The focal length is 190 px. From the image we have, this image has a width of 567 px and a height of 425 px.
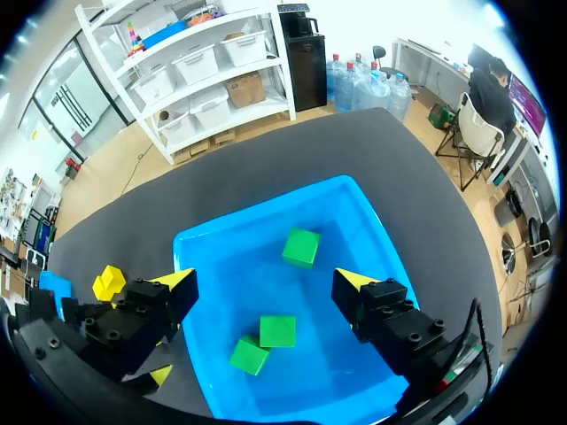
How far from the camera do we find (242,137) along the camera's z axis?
144.5 cm

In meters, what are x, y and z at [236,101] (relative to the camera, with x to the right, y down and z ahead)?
(-0.298, -0.862, 1.334)

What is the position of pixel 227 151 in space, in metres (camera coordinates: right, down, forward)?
(-0.076, -0.093, 0.299)

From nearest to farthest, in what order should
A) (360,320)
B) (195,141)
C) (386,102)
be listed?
1. (360,320)
2. (386,102)
3. (195,141)

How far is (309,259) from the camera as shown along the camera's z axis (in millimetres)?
160

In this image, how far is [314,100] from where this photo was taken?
1418 millimetres

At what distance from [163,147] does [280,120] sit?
1.017m

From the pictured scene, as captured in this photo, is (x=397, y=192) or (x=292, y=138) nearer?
(x=397, y=192)

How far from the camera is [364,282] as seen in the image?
83mm

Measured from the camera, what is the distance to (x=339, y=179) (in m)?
0.149

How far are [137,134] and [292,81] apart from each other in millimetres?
2236

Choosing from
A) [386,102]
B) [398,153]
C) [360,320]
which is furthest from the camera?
[386,102]

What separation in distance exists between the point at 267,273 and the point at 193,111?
1377 millimetres

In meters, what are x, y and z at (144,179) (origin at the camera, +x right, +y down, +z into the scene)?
(-1.223, -0.266, 1.479)

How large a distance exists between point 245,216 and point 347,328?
14.8 cm

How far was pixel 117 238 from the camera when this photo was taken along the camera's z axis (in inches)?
10.14

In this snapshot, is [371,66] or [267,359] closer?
[267,359]

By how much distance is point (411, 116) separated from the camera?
4.194ft

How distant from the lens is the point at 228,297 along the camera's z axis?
17.9 cm

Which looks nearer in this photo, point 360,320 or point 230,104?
point 360,320

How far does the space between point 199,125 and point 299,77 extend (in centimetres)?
88.7

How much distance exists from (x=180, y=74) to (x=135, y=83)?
1.237 ft

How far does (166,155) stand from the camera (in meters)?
1.375
